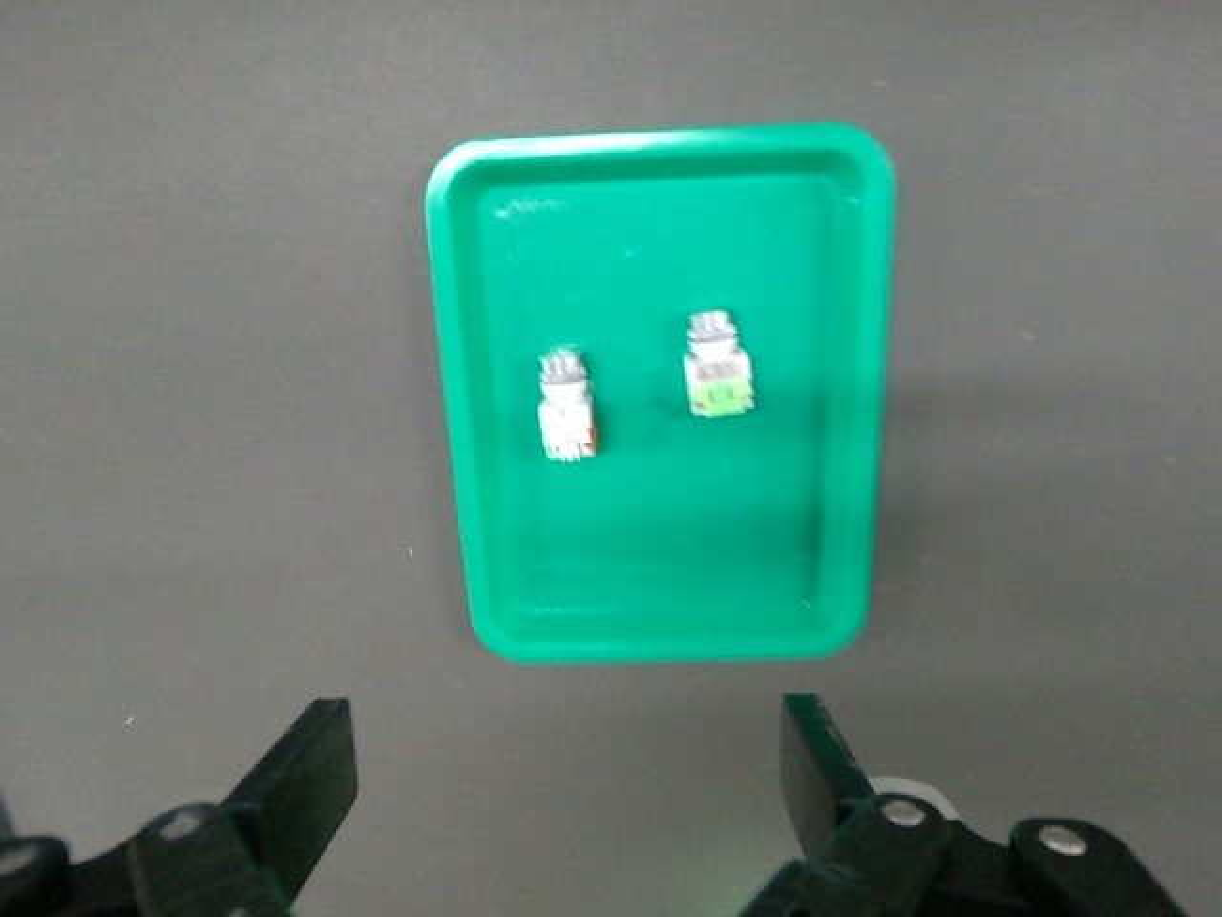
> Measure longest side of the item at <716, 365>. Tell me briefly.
I'd guess 0.061 metres.
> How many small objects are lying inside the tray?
Two
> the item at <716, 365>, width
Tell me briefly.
0.038 metres wide.
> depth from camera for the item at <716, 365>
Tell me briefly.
About 0.441 metres from the camera.
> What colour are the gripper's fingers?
Black
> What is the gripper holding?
Nothing
